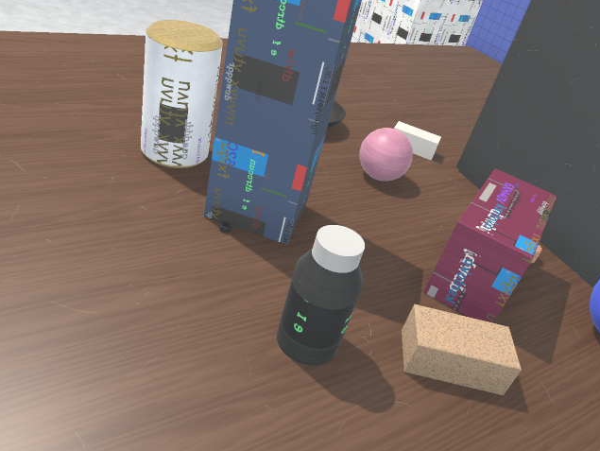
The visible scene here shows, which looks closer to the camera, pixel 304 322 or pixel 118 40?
pixel 304 322

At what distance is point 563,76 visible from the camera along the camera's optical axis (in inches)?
19.92

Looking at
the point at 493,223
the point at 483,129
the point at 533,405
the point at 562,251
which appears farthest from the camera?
the point at 483,129

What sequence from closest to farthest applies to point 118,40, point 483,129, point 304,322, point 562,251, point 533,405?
1. point 304,322
2. point 533,405
3. point 562,251
4. point 483,129
5. point 118,40

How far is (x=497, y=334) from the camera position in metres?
0.373

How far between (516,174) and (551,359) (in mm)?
226

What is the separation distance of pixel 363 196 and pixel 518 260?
0.193 m

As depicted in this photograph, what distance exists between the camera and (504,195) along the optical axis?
44.6cm

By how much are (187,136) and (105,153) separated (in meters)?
0.084

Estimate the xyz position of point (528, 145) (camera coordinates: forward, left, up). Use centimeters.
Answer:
(54.8, -23.8, 8.3)

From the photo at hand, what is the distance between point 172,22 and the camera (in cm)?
47.3

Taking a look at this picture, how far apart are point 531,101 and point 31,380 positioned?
506 millimetres

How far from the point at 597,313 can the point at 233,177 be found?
12.30 inches

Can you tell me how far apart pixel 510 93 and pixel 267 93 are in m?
0.310

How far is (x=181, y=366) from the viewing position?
0.330 m

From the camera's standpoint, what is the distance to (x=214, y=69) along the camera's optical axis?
1.533 feet

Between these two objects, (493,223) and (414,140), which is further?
(414,140)

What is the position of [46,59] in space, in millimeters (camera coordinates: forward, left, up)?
(640, 307, 202)

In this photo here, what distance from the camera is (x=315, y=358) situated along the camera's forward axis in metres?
0.349

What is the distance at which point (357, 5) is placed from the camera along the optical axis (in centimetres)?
37.9

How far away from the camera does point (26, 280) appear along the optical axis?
358mm

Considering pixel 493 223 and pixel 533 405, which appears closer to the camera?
pixel 533 405

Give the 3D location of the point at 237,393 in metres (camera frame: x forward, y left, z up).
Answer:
(0.323, 0.038, -0.103)
